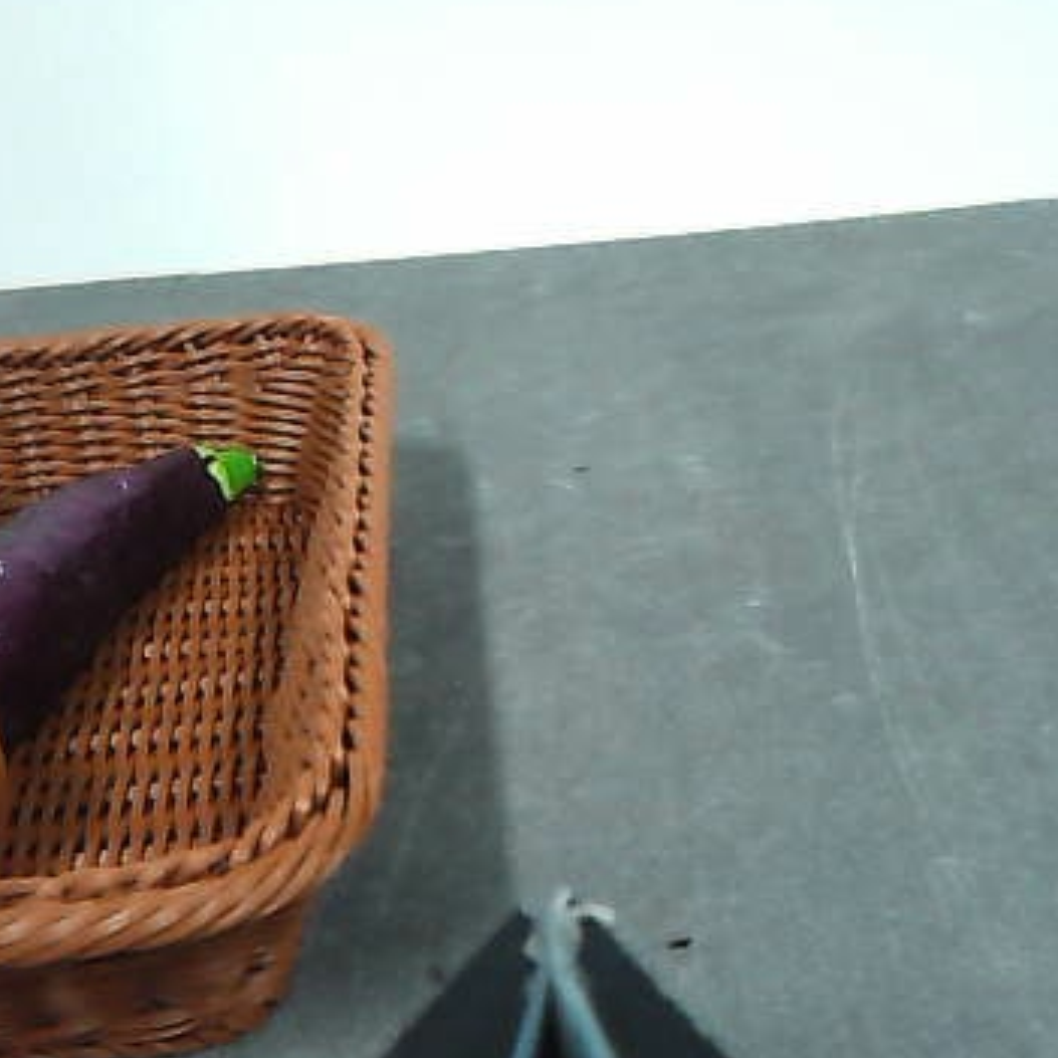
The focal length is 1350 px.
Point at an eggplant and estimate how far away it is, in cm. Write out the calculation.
Pixel: (16, 613)
Edge pixels: (22, 512), (128, 606)
Size in the image = √((128 - 22)² + (606 - 512)²) = 142 px
Physical size ≈ 3.6 cm
Depth = focal length × physical size / size in the image = 1350 × 3.6 / 142 = 34.2 cm
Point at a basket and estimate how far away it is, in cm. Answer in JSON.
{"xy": [197, 785], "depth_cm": 32.9}
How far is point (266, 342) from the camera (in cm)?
44.0
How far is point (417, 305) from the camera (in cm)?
64.8
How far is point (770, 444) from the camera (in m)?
0.499
